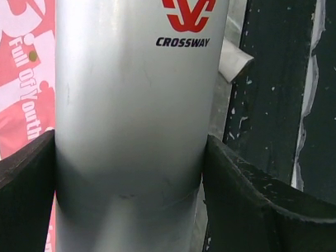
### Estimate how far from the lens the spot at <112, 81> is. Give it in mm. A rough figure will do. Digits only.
99

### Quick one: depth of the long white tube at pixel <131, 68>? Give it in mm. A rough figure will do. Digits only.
98

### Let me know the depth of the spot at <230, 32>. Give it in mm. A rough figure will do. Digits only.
324

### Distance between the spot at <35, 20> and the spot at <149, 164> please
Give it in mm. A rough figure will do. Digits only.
287

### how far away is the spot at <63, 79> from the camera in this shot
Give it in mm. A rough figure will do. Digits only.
107

